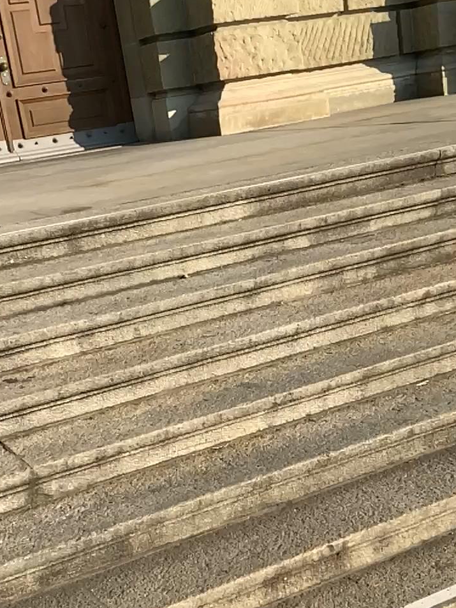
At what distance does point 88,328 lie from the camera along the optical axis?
386 cm

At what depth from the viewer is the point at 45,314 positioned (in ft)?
12.8

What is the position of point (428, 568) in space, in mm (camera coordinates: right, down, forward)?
(599, 790, 2998)

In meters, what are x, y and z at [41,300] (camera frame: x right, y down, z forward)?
(-0.73, -0.01, 3.98)

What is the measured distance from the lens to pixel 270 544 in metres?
3.00

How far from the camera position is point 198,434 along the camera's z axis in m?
3.41

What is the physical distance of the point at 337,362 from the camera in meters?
3.85

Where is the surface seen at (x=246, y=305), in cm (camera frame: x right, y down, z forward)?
(7, 1, 409)

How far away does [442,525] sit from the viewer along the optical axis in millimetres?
3135

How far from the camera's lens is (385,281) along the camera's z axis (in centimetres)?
433

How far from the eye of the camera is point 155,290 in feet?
13.5

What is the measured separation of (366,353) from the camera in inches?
154
